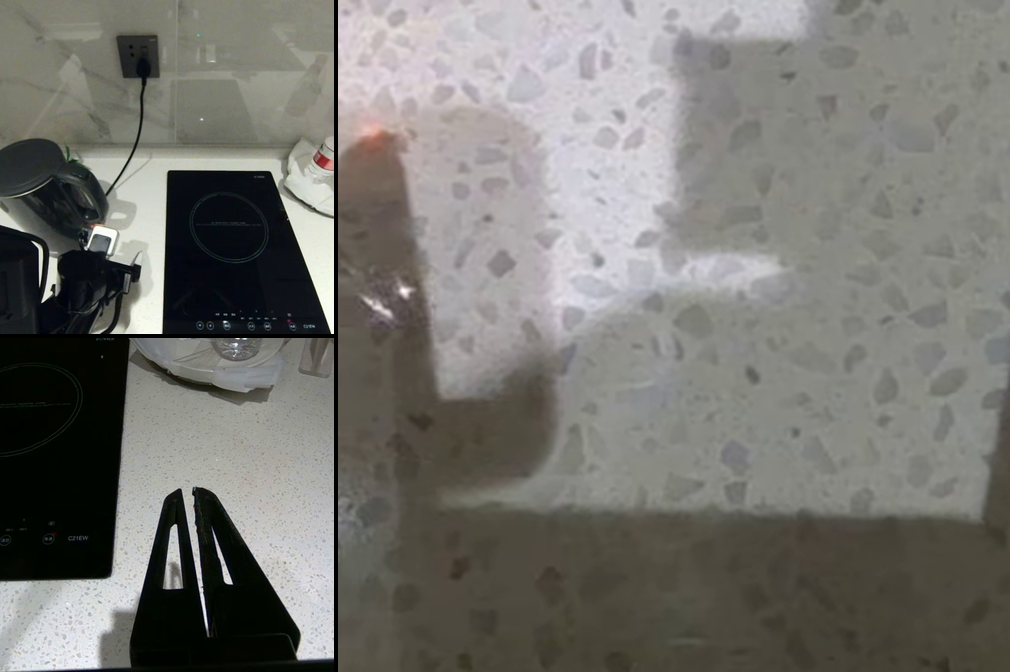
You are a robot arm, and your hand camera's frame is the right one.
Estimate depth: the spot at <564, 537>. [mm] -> 147 mm
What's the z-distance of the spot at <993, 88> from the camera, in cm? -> 15 cm
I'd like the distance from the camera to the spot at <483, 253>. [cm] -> 15 cm
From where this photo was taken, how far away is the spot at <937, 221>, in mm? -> 151 mm
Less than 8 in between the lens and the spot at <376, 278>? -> yes
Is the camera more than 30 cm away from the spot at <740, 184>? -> no
